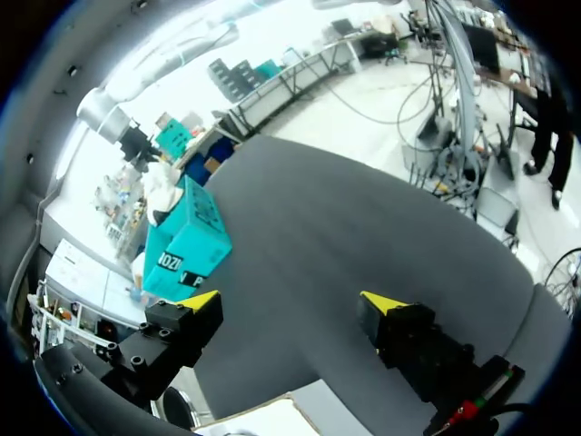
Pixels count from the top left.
Which one is farther, camera-wise: the teal shoebox at 186,246 or the surface at 267,207?

surface at 267,207

Which one is farther, camera-wise: the surface at 391,74 or the surface at 366,219?

surface at 391,74

Which one is farther, camera-wise: the surface at 370,67 or the dark desk at 363,236?

surface at 370,67

Which one is farther, camera-wise: the surface at 350,74 or the surface at 422,96?

surface at 350,74

